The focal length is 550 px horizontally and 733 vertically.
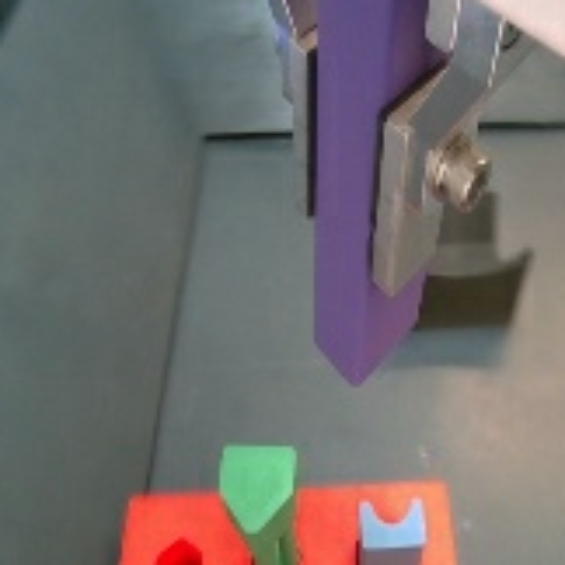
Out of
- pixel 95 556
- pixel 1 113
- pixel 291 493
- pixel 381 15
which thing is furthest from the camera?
pixel 1 113

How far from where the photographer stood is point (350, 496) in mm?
383

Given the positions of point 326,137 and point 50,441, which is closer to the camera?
point 326,137

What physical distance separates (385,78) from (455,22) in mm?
19

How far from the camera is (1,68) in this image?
493 millimetres

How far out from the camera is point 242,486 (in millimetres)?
286

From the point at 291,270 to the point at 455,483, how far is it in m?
0.23

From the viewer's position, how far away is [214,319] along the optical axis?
54.2 cm

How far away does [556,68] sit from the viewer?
631mm

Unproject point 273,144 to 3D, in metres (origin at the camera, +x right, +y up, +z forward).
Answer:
(-0.009, 0.123, 0.671)

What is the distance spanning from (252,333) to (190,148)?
0.21 meters

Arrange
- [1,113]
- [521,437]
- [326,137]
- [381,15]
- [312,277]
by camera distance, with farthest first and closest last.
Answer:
[312,277] > [1,113] > [521,437] > [326,137] > [381,15]

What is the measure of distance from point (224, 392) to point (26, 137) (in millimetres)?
234

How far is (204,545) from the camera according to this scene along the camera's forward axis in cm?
37.6

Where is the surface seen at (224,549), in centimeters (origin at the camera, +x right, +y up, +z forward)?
(-4.0, -13.9, 37.3)

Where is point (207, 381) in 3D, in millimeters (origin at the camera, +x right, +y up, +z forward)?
(-68, -69, 506)

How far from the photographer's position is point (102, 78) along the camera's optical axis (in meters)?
0.58

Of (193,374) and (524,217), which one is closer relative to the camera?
(193,374)

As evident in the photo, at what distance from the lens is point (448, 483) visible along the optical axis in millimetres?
432

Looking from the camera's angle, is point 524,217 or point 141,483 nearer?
point 141,483

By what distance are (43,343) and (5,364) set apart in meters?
0.03

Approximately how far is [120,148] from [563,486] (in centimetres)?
47.3

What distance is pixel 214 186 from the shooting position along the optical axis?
2.104ft
